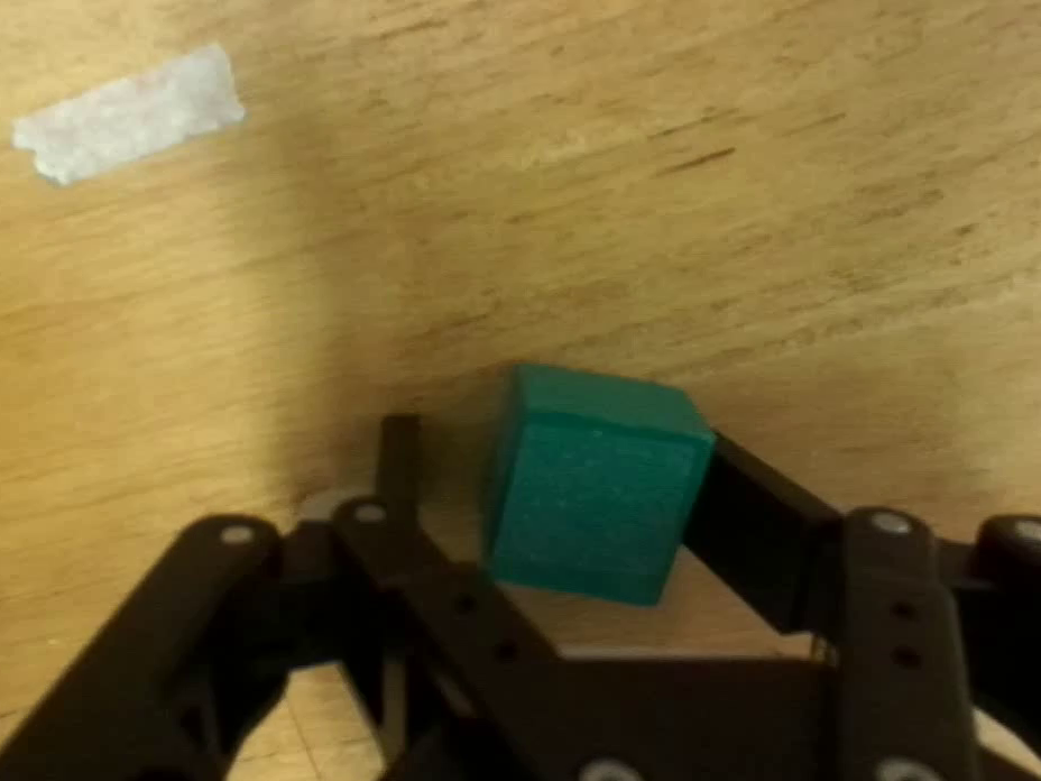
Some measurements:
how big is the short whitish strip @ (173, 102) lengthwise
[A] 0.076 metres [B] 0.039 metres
B
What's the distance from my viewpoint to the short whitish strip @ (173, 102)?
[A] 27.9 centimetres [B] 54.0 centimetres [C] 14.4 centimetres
C
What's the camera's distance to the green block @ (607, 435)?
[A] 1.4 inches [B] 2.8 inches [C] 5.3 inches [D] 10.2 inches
C
